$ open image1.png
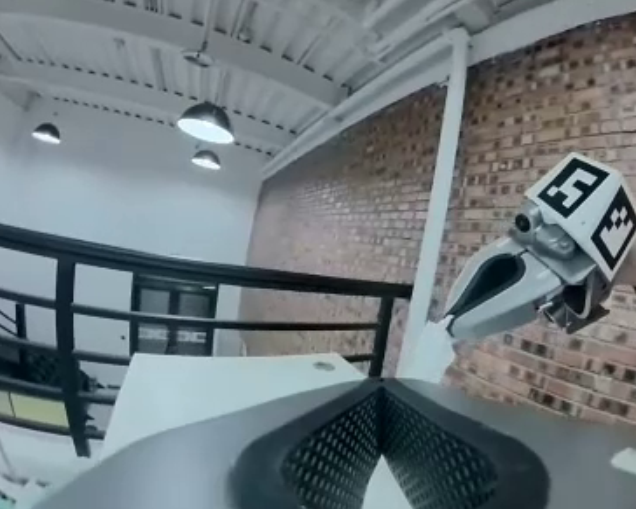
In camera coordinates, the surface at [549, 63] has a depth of 0.77 metres.
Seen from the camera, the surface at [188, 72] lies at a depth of 3.12 metres.
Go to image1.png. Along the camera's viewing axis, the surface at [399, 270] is 1.57 metres out.
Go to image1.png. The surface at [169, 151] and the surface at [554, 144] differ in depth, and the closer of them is the surface at [554, 144].
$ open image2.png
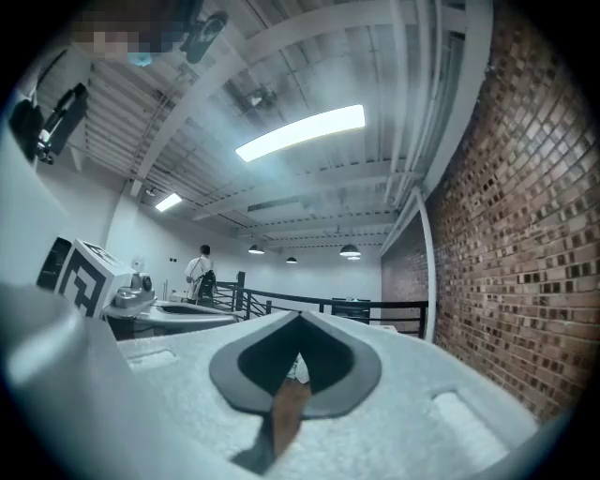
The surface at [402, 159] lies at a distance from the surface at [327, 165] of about 1.17 metres.
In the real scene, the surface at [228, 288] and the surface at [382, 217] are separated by 4.06 metres, point to point.
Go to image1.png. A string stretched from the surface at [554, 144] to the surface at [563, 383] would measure 0.98 metres.
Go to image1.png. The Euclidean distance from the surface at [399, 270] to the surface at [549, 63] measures 1.41 metres.
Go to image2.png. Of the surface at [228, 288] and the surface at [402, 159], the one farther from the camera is the surface at [228, 288].
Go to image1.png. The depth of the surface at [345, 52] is 2.21 metres.
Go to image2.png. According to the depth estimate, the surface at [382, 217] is 3.43 metres from the camera.
